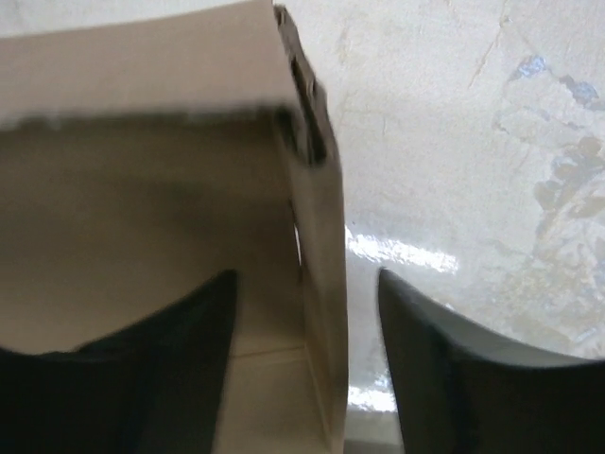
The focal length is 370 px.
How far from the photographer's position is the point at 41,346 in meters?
0.194

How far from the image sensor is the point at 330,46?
23.3 centimetres

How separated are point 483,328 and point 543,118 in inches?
8.00

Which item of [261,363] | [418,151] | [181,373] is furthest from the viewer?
[418,151]

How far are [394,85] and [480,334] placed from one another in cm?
18.9

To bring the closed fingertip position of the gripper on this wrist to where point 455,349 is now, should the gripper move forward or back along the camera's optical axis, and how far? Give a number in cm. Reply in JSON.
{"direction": "back", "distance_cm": 7.8}

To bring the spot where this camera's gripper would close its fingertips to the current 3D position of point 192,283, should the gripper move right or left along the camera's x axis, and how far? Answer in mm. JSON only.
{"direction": "left", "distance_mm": 52}

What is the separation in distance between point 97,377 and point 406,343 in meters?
0.077

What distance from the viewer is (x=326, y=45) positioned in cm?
23.3

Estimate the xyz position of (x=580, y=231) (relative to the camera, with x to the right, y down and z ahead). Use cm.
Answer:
(17.0, -0.1, 23.0)

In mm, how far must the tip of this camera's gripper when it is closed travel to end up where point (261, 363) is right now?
85

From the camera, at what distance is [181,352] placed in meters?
0.083

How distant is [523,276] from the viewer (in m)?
0.227

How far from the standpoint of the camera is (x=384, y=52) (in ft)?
0.767

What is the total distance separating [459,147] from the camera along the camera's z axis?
231 mm

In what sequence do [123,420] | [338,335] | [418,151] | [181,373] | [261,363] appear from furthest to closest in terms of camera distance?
[418,151] > [261,363] > [338,335] > [181,373] > [123,420]

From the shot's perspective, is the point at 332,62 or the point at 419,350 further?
the point at 332,62

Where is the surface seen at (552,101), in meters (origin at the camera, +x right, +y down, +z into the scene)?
(0.156, -0.084, 0.235)

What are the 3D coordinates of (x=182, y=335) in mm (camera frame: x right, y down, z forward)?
(-29, 23, 84)

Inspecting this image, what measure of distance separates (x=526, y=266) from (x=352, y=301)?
110 mm

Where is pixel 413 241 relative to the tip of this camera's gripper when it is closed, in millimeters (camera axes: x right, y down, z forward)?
(64, -13, 76)

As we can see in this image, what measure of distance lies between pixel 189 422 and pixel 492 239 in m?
0.203

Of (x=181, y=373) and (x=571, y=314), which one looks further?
(x=571, y=314)

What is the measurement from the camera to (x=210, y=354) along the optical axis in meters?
0.106

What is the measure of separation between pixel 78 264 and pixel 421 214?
18.3 cm

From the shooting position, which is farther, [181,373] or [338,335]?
[338,335]

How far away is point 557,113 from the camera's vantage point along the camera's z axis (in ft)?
0.771
